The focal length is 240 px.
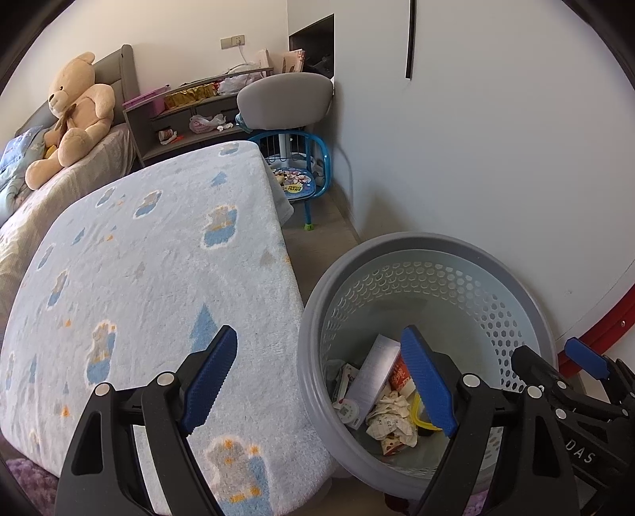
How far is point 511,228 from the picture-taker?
0.271 meters

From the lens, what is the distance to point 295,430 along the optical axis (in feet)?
0.504

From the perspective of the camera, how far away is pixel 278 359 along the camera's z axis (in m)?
0.192

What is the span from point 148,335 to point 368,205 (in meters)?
0.725

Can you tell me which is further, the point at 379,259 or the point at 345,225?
the point at 345,225

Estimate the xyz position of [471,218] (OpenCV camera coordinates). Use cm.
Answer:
(26.0, -9.1, 35.3)

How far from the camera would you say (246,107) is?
709 mm

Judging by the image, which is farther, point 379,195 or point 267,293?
point 379,195

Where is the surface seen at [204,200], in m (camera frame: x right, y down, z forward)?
(-0.183, -0.113, 0.350)

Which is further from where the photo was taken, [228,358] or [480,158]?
[480,158]

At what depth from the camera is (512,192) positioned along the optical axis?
25.2 centimetres

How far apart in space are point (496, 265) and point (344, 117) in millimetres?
764

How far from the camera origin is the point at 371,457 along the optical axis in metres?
0.115

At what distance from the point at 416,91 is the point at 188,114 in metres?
1.376

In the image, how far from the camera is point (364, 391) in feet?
1.065

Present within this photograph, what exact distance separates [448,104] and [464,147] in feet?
0.284

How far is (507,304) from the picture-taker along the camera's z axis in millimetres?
226
